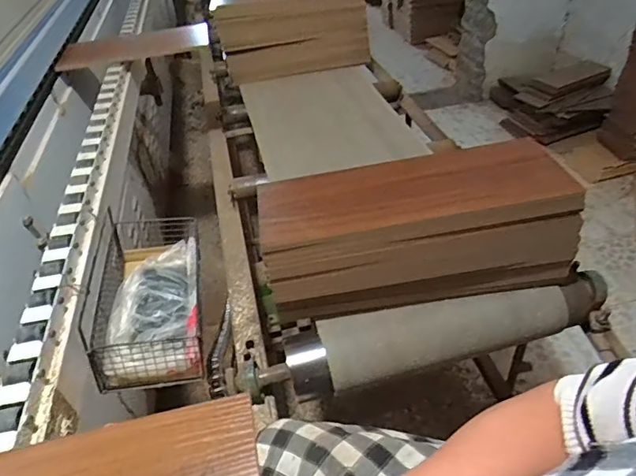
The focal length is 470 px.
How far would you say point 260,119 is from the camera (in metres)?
1.304

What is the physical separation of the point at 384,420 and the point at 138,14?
4.741 ft

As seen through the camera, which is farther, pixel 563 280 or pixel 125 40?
pixel 125 40

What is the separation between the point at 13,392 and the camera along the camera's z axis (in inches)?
17.25

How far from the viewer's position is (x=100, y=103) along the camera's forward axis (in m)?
0.959

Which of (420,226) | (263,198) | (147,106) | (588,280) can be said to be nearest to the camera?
(420,226)

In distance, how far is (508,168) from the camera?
2.447 ft

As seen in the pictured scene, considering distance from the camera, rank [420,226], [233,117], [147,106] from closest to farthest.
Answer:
[420,226] < [233,117] < [147,106]

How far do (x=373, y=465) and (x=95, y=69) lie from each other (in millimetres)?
1248

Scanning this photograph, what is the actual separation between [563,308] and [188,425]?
653 millimetres

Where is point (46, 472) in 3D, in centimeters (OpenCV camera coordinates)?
(-20.9, 18.1, 35.9)

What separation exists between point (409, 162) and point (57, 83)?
2.914 feet

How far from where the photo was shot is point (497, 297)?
762mm

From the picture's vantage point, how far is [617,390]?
34.7 cm

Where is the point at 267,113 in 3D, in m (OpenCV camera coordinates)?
(-0.142, -0.348, 1.296)

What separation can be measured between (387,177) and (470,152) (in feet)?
0.571

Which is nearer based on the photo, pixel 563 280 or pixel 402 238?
pixel 402 238

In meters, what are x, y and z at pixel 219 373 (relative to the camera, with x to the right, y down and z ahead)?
(-0.150, 0.207, 0.712)

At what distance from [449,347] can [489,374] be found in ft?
2.199

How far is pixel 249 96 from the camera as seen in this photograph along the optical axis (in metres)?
1.360

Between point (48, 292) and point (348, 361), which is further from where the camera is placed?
point (348, 361)

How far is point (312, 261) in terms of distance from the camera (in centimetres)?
68.3

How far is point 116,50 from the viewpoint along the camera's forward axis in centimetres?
130.2
